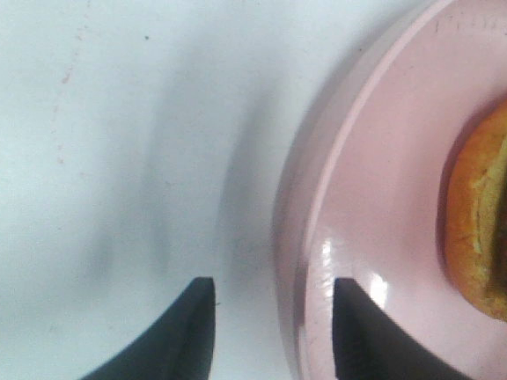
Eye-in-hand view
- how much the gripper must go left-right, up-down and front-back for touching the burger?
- Right 85 mm / up 7 mm / forward 49 mm
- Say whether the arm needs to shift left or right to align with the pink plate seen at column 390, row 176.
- Right
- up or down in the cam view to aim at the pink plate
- Up
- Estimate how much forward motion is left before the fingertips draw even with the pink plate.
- 65 mm
